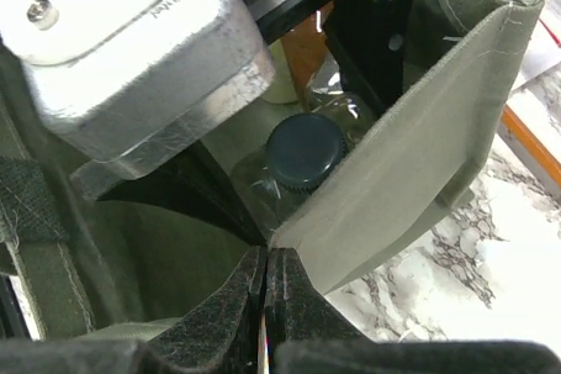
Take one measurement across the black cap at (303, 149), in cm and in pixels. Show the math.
Real size ≈ 3.4 cm
Endpoints: (275, 178), (332, 121)
Size in the image = sqrt((332 - 275)^2 + (178 - 121)^2) = 81 px
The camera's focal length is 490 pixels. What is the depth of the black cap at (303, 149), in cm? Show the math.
Depth = focal length * real size / size in the image = 490 * 3.4 / 81 = 20.6 cm
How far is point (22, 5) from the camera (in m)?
0.09
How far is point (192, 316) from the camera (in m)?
0.09
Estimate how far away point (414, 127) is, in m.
0.16
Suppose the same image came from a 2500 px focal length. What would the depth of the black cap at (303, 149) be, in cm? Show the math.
Depth = focal length * real size / size in the image = 2500 * 3.4 / 81 = 104.9 cm
